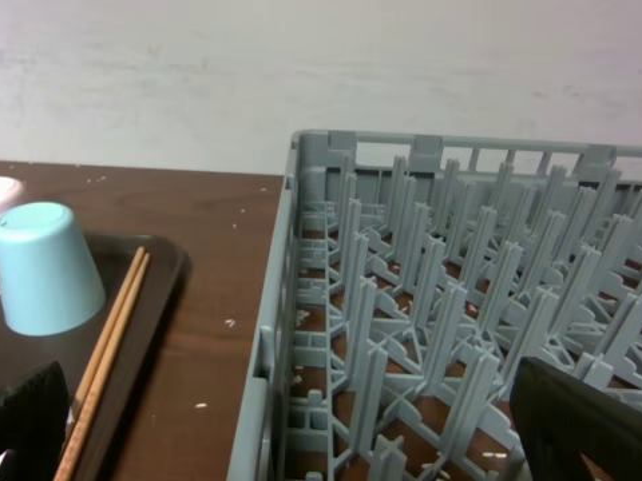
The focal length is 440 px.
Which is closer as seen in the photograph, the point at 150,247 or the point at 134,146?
the point at 150,247

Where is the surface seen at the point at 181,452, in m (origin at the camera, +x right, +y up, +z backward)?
(-0.082, -0.125, -0.250)

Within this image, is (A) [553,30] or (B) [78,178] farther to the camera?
(B) [78,178]

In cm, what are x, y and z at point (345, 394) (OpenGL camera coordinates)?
(1.6, -10.2, -28.7)

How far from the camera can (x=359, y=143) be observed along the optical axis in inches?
20.69

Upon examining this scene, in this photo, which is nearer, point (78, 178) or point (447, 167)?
point (447, 167)

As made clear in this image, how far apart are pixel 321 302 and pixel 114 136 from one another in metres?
0.412

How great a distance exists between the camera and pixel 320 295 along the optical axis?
368 mm

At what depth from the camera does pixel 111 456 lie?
0.797 ft

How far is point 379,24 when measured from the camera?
0.514 meters

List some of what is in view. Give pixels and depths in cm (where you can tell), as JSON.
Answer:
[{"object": "rack", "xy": [470, 307]}, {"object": "cups", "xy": [48, 267], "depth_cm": 30.0}]

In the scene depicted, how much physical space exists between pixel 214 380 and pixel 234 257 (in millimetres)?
154

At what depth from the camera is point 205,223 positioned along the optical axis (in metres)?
0.479

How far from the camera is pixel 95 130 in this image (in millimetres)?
577

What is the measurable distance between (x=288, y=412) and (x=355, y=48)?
43.3 centimetres

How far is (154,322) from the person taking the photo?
0.322 metres

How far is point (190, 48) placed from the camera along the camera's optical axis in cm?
52.6

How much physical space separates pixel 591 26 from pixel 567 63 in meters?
0.043
